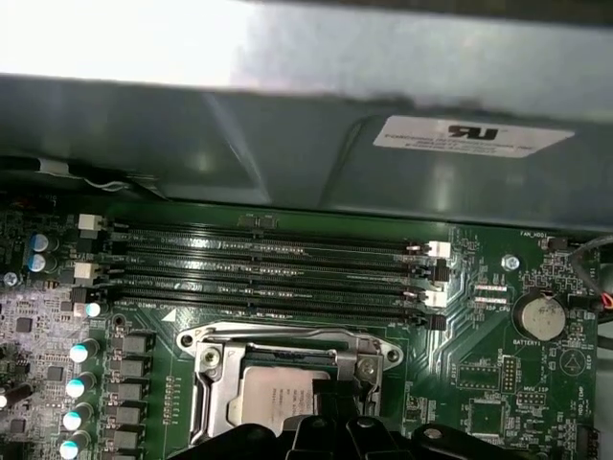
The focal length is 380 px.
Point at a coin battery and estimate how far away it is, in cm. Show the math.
Pixel: (538, 317)
Edge pixels: (513, 319), (566, 319)
Size in pixels = 566 - 513 = 53 px
True size ~ 2.3 cm
Distance from the camera = focal length * true size / size in pixels = 380 * 2.3 / 53 = 16.5 cm
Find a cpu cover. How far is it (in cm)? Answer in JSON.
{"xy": [213, 382], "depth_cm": 16.7}
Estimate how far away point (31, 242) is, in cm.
16.5
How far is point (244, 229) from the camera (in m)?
0.174
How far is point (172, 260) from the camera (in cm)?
17.2
